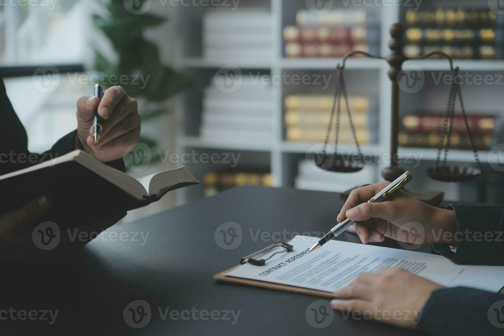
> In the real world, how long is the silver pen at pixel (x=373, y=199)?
15.7 cm
